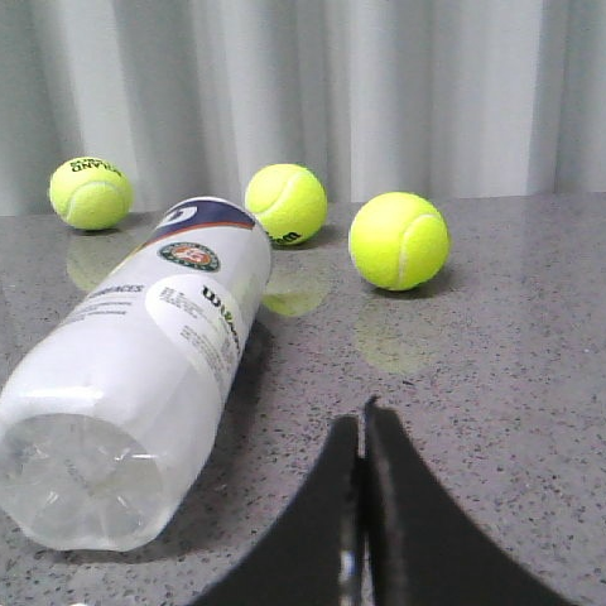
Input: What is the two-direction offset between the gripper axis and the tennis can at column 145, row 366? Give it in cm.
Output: 7.3 cm to the left, then 2.7 cm down
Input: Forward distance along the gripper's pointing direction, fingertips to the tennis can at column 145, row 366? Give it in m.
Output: 0.088 m
